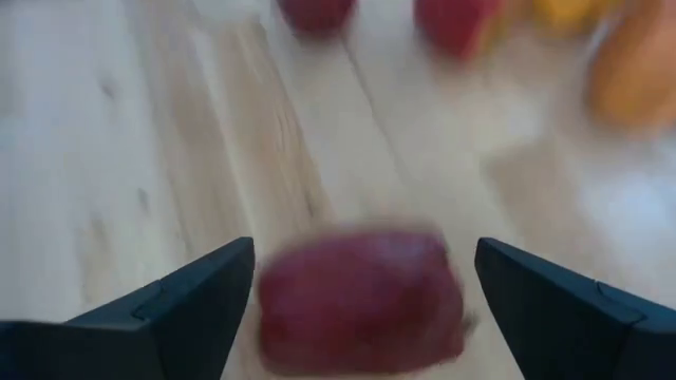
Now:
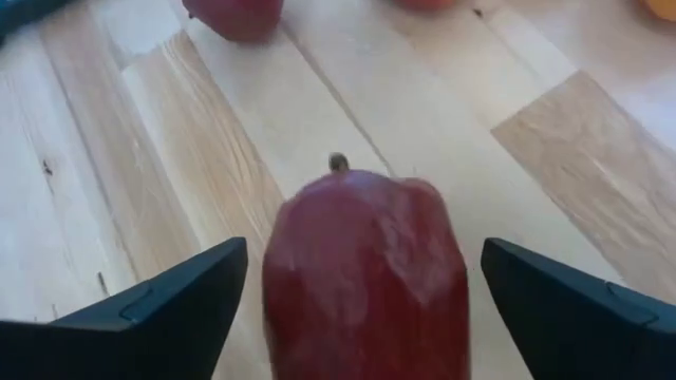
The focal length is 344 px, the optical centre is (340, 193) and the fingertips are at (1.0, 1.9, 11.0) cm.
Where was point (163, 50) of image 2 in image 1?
[237, 29]
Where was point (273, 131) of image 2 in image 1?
[316, 119]
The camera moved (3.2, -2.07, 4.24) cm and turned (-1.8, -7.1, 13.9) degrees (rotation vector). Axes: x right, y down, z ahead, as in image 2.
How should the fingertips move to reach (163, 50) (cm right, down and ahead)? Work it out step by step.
Same point in image 1: (237, 29)
Lens distortion: small
Without the rotation = (237, 29) rotated by (1.8, 7.1, -13.9) degrees = (244, 46)
Shift in x = 244 - 163 = 81 px
Pixels from centre = 244 - 340 = -96 px
Depth = (focal length * move right - pixels from centre * move ahead) / shift = (344 * 3.2 - (-96) * 4.24) / 81 = (1100.8 - (-407.04)) / 81 = 1507.84 / 81 = 18.6 cm
Right of the camera: about -9.7 cm
Down from the camera: about -7.9 cm
From the fingertips = (right, down, depth) - fingertips = (-9.7, -7.9, 18.6) - (1.0, 1.9, 11.0) = (-10.7, -9.8, 7.6) cm
If I closed now, would that point be between the fingertips? no
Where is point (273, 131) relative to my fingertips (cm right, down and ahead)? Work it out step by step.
Same point in image 1: (316, 119)
Lens distortion: small
Without the rotation = (316, 119) rotated by (1.8, 7.1, -13.9) degrees = (340, 111)
Shift in x = 340 - 273 = 67 px
Pixels from centre = 340 - 340 = 0 px
Depth = (focal length * move right - pixels from centre * move ahead) / shift = (344 * 3.2 - 0 * 4.24) / 67 = (1100.8 - 0) / 67 = 1100.8 / 67 = 16.4 cm
Right of the camera = (x - centre x) * depth / focal length = (273 - 340) * 16.4 / 344 = -3.2 cm
Down from the camera = (y - centre y) * depth / focal length = (131 - 193) * 16.4 / 344 = -3.0 cm
From the fingertips = (right, down, depth) - fingertips = (-3.2, -3.0, 16.4) - (1.0, 1.9, 11.0) = (-4.2, -4.9, 5.4) cm
If I closed now, would that point be between the fingertips? no
